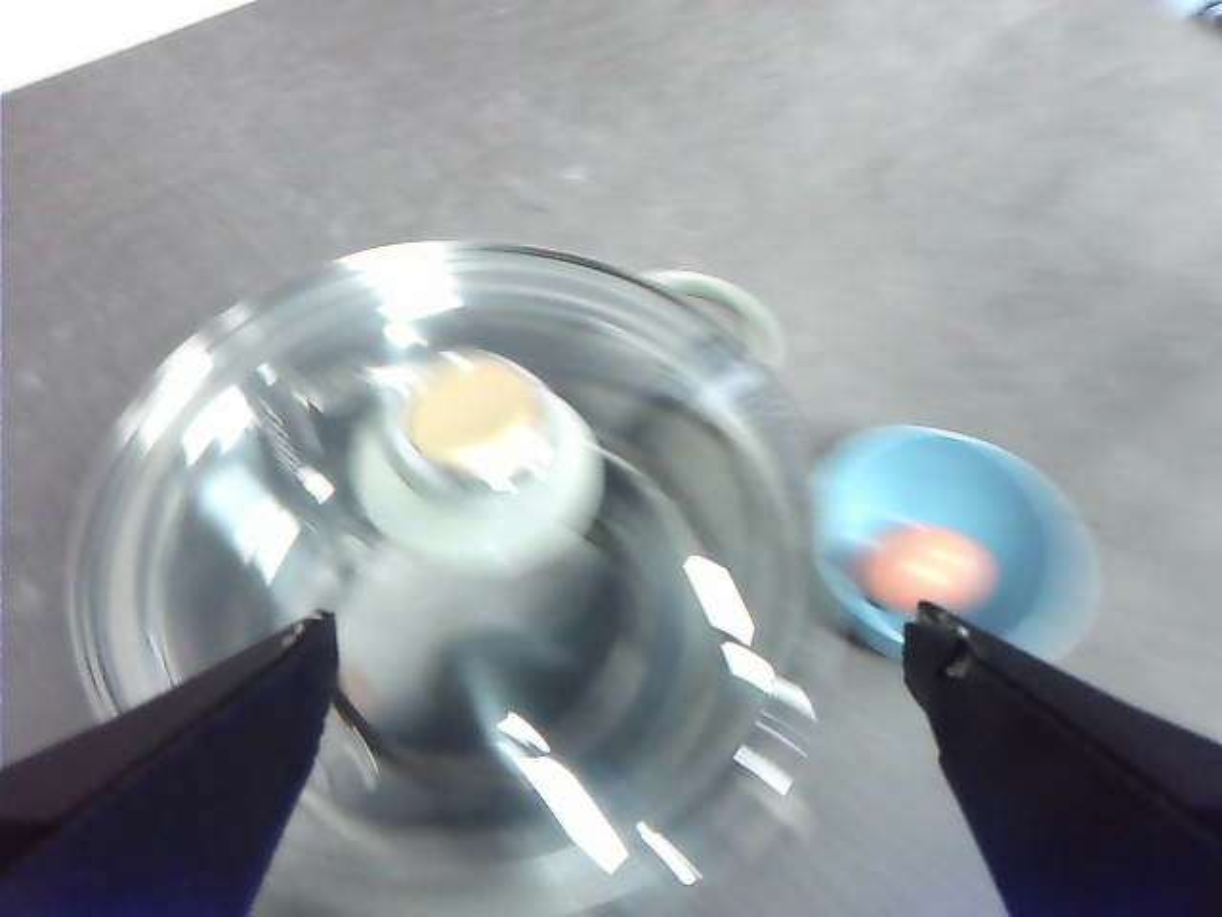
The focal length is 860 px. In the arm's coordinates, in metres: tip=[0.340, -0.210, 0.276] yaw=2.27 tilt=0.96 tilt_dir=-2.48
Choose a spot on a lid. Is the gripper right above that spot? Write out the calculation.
Lid: at (493, 453)
Where the gripper would land: (586, 902)
Error right in the picture: about -0.033 m
Error up in the picture: about 0.084 m
Picture right, in the arm's axes = (cos(yaw), sin(yaw)) = (cos(2.27), sin(2.27)) = (-0.644, 0.765)
Picture up, in the arm's axes = (-sin(yaw), cos(yaw)) = (-0.765, -0.644)
Move = error right * picture right + error up * picture up = -0.033 * (-0.644, 0.765) + 0.084 * (-0.765, -0.644) = (-0.043, -0.079) m
Target = tip + move = (0.340, -0.210) + (-0.043, -0.079) = (0.297, -0.289) m
Length of the move = sqrt((-0.043)^2 + (-0.079)^2) = 0.090 m
Lined up (within 0.02 m)? 0.090 >= 0.02, so no
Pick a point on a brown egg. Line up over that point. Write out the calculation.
Brown egg: at (936, 564)
Where the gripper would land: (586, 902)
Error right in the picture: about 0.156 m
Error up in the picture: about 0.134 m
Picture right, in the arm's axes = (cos(yaw), sin(yaw)) = (cos(2.27), sin(2.27)) = (-0.644, 0.765)
Picture up, in the arm's axes = (-sin(yaw), cos(yaw)) = (-0.765, -0.644)
Move = error right * picture right + error up * picture up = 0.156 * (-0.644, 0.765) + 0.134 * (-0.765, -0.644) = (-0.203, 0.033) m
Target = tip + move = (0.340, -0.210) + (-0.203, 0.033) = (0.137, -0.177) m
Length of the move = sqrt((-0.203)^2 + 0.033^2) = 0.206 m
Lined up before the move (within 0.02 m)? 0.206 >= 0.02, so no
